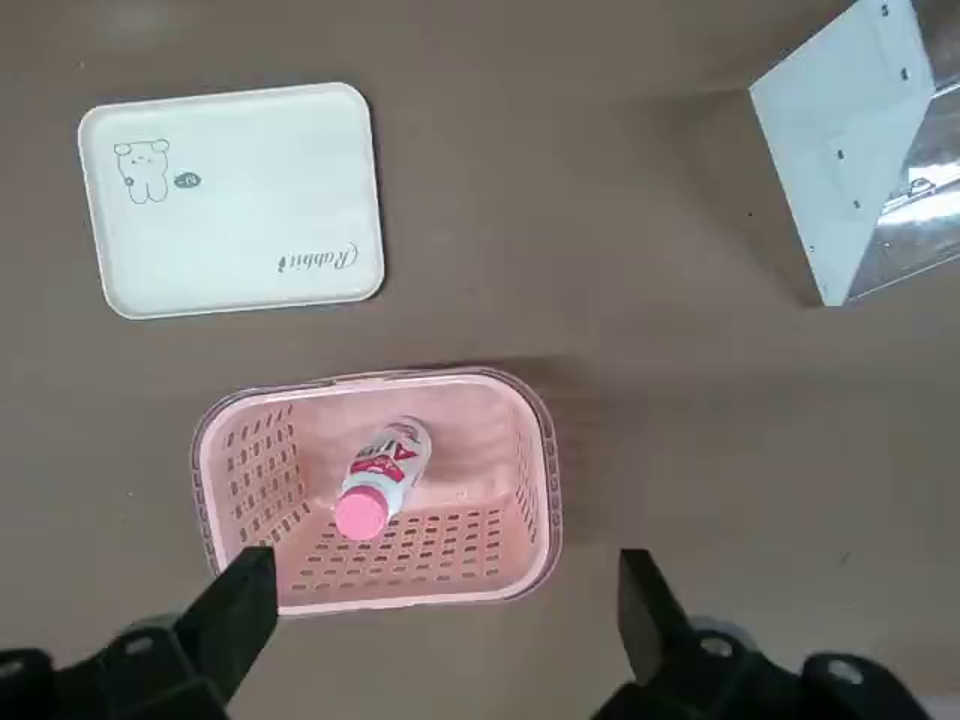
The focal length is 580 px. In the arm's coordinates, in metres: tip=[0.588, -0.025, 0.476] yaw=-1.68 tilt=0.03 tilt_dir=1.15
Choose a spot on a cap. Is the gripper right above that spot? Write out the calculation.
Cap: pixel (362, 513)
Where the gripper would land: (488, 387)
Offset right in the picture ≈ -0.095 m
Offset up in the picture ≈ -0.094 m
Picture right, in the arm's axes = (cos(yaw), sin(yaw)) = (cos(-1.68), sin(-1.68)) = (-0.109, -0.994)
Picture up, in the arm's axes = (-sin(yaw), cos(yaw)) = (0.994, -0.109)
Move = offset right × picture right + offset up × picture up = -0.095 × (-0.109, -0.994) + (-0.094) × (0.994, -0.109) = (-0.083, 0.105) m
Target = tip + move = (0.588, -0.025) + (-0.083, 0.105) = (0.505, 0.080) m
Length of the move = √((-0.083)² + 0.105²) = 0.134 m
Lined up (within 0.02 m)? 0.134 ≥ 0.02, so no
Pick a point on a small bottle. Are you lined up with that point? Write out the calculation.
Small bottle: pixel (387, 465)
Where the gripper would land: (488, 387)
Offset right in the picture ≈ -0.086 m
Offset up in the picture ≈ -0.071 m
Picture right, in the arm's axes = (cos(yaw), sin(yaw)) = (cos(-1.68), sin(-1.68)) = (-0.109, -0.994)
Picture up, in the arm's axes = (-sin(yaw), cos(yaw)) = (0.994, -0.109)
Move = offset right × picture right + offset up × picture up = -0.086 × (-0.109, -0.994) + (-0.071) × (0.994, -0.109) = (-0.061, 0.093) m
Target = tip + move = (0.588, -0.025) + (-0.061, 0.093) = (0.527, 0.068) m
Length of the move = √((-0.061)² + 0.093²) = 0.111 m
Lined up (within 0.02 m)? 0.111 ≥ 0.02, so no
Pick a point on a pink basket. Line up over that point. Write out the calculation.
Pink basket: pixel (474, 536)
Where the gripper would land: (488, 387)
Offset right in the picture ≈ -0.017 m
Offset up in the picture ≈ -0.168 m
Picture right, in the arm's axes = (cos(yaw), sin(yaw)) = (cos(-1.68), sin(-1.68)) = (-0.109, -0.994)
Picture up, in the arm's axes = (-sin(yaw), cos(yaw)) = (0.994, -0.109)
Move = offset right × picture right + offset up × picture up = -0.017 × (-0.109, -0.994) + (-0.168) × (0.994, -0.109) = (-0.165, 0.035) m
Target = tip + move = (0.588, -0.025) + (-0.165, 0.035) = (0.423, 0.010) m
Length of the move = √((-0.165)² + 0.035²) = 0.169 m
Lined up before the move (within 0.02 m)? 0.169 ≥ 0.02, so no
